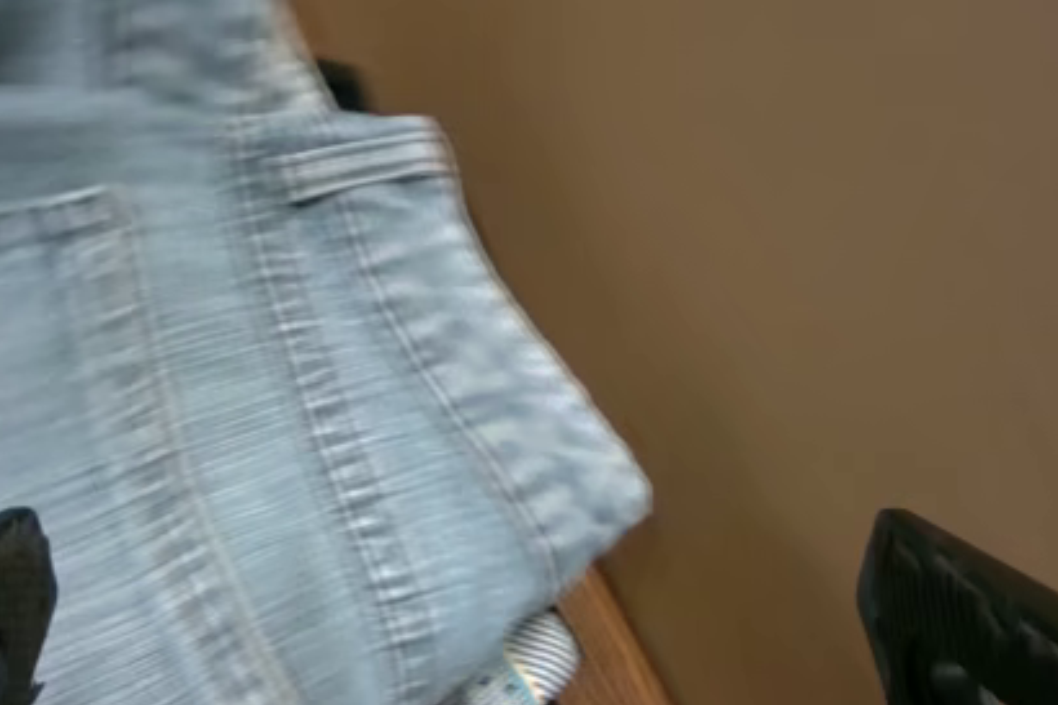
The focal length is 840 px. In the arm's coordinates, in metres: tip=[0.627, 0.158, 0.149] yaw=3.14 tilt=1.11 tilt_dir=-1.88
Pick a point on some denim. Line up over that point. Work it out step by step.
Denim: pixel (63, 280)
Spot straight below the gripper: (216, 645)
Gap right in the picture ≈ -0.044 m
Gap up in the picture ≈ 0.074 m
Picture right, in the arm's axes = (cos(yaw), sin(yaw)) = (cos(3.14), sin(3.14)) = (-1.000, 0.002)
Picture up, in the arm's axes = (-sin(yaw), cos(yaw)) = (-0.002, -1.000)
Move = gap right × picture right + gap up × picture up = -0.044 × (-1.000, 0.002) + 0.074 × (-0.002, -1.000) = (0.044, -0.074) m
Target = tip + move = (0.627, 0.158) + (0.044, -0.074) = (0.671, 0.084) m
Distance to move = √(0.044² + (-0.074)²) = 0.086 m
Already lined up (within 0.02 m)? 0.086 ≥ 0.02, so no
